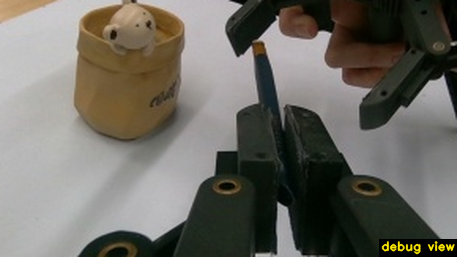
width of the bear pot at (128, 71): 7.3 cm
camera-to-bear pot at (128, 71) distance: 22.7 cm
